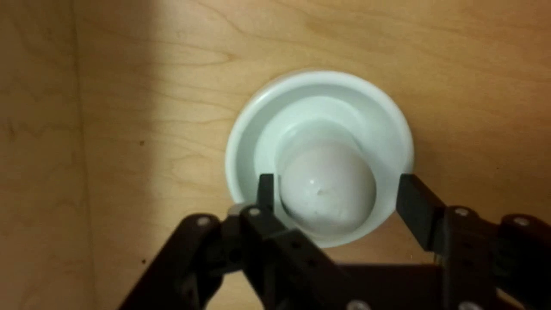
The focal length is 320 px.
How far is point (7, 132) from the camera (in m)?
0.129
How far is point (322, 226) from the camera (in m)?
0.131
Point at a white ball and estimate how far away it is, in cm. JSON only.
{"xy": [328, 188], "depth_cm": 12.6}
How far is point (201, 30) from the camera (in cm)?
16.4
